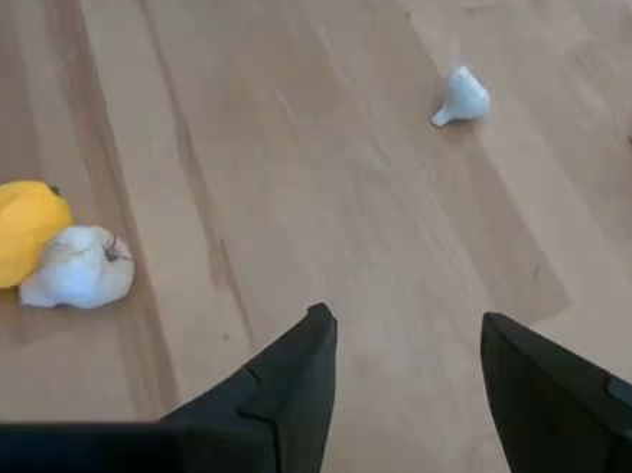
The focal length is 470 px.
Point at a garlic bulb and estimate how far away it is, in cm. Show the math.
Position in the image: (81, 279)
Opposite edges: (76, 227), (76, 306)
Apparent size = 306 - 227 = 79 px
Physical size ≈ 4.2 cm
Distance from the camera = focal length × physical size / apparent size = 470 × 4.2 / 79 = 25.0 cm
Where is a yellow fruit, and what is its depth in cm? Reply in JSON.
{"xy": [10, 217], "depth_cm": 24.1}
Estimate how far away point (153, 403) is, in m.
0.251
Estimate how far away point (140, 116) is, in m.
0.320
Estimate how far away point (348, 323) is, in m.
0.275
